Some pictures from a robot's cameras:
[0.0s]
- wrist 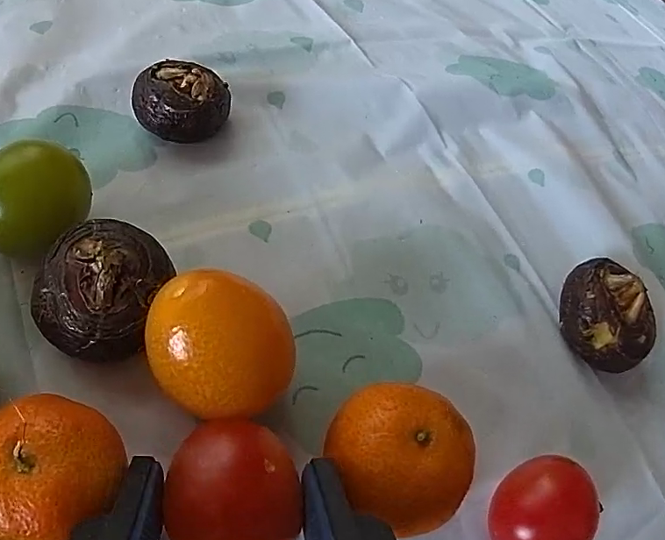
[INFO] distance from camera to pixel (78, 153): 18 centimeters
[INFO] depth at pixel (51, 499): 9 centimeters
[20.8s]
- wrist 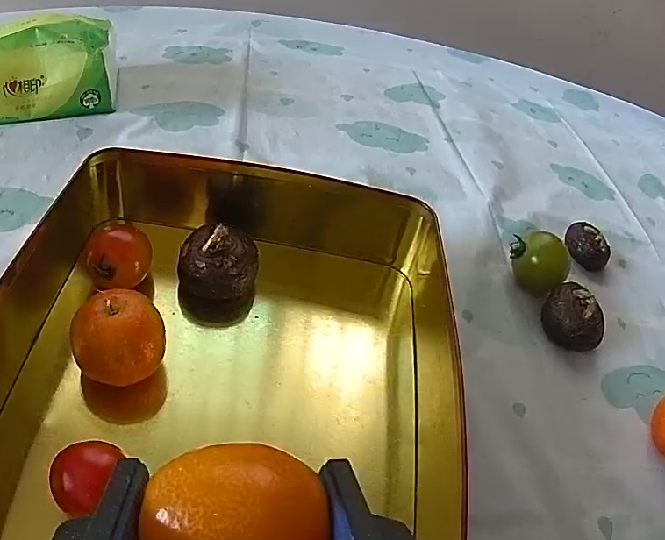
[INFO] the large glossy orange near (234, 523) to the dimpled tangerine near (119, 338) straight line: 13 centimeters
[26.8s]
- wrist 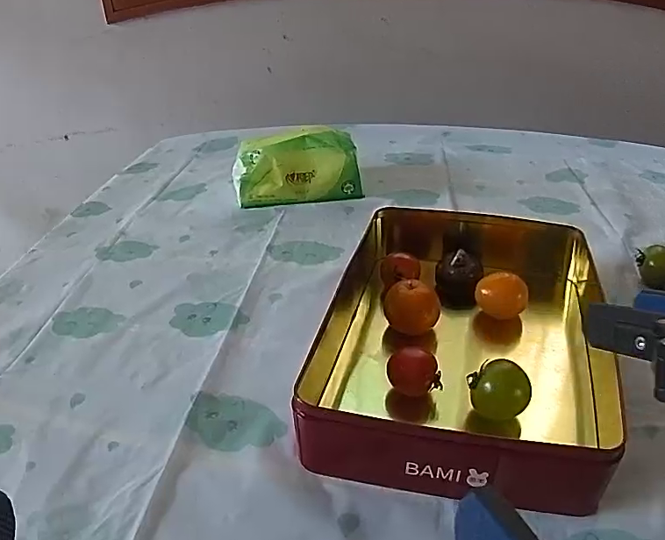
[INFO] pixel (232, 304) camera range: 43 centimeters
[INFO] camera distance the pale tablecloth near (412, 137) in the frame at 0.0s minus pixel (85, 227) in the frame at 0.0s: 8 centimeters
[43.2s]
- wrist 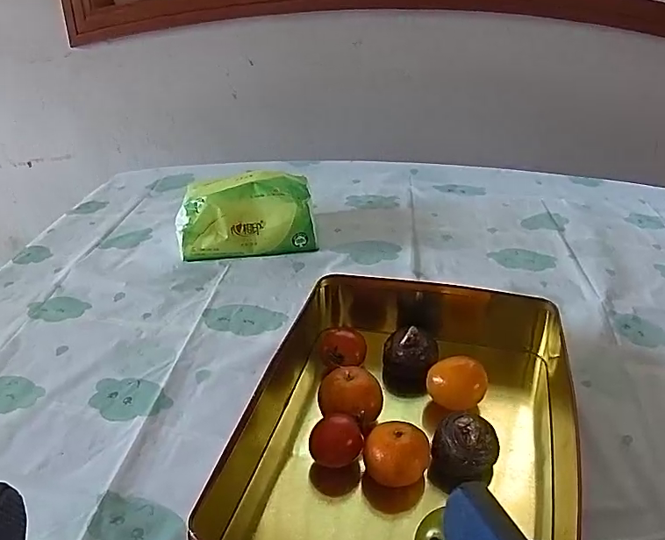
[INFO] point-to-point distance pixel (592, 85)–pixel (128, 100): 89 centimeters
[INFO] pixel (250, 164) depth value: 77 centimeters
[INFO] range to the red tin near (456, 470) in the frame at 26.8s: 25 centimeters
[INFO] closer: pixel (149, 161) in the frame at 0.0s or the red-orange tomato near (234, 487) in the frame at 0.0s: the red-orange tomato near (234, 487) in the frame at 0.0s
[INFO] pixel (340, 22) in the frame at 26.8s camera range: 96 centimeters
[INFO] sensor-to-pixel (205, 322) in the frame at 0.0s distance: 11 centimeters
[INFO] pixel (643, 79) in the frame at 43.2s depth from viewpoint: 84 centimeters
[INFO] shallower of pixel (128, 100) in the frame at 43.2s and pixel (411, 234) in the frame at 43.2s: pixel (411, 234) in the frame at 43.2s
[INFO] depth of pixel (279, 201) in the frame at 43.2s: 52 centimeters
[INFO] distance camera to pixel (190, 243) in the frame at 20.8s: 25 centimeters
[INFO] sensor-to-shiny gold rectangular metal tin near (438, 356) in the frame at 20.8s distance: 22 centimeters
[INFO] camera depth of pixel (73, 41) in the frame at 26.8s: 104 centimeters
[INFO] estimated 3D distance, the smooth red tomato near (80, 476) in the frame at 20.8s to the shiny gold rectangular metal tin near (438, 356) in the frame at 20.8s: 15 centimeters
